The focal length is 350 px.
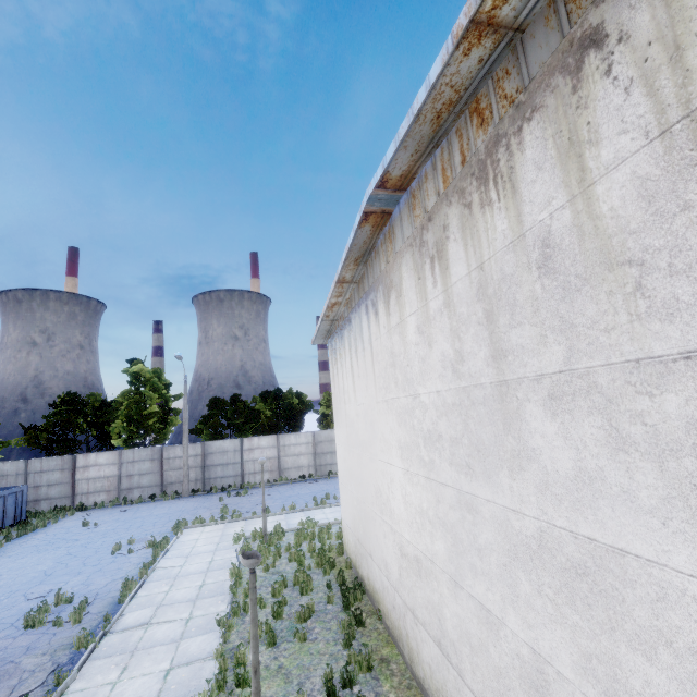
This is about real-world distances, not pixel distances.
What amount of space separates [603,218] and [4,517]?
30067mm

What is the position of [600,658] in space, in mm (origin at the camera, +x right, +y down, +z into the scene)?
(2028, 2492, 2803)

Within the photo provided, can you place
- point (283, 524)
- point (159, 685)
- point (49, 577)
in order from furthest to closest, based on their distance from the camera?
point (283, 524) → point (49, 577) → point (159, 685)

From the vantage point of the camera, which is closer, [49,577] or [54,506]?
[49,577]

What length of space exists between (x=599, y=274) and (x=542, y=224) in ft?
2.55

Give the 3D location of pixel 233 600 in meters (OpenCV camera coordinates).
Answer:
(-3.36, 7.37, 10.19)

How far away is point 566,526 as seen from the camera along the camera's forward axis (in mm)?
3068

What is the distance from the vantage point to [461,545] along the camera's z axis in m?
4.80

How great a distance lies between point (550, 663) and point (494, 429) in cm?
219

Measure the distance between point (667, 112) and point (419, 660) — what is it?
833 cm

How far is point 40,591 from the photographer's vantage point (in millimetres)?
11797

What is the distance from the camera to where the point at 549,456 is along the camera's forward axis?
323cm

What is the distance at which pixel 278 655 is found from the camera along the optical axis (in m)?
7.69

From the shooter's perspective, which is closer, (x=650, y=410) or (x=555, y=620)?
(x=650, y=410)

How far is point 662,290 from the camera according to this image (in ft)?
7.41

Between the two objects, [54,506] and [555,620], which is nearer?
[555,620]

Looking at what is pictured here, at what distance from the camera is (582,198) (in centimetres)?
279

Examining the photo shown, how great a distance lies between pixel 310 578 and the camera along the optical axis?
10.5 m

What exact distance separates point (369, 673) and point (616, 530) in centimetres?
684

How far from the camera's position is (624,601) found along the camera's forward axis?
2.59 metres

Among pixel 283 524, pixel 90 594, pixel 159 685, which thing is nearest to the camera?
pixel 159 685

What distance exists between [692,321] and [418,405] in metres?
4.09

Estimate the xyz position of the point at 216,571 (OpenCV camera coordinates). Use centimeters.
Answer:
(-467, 787, 1231)
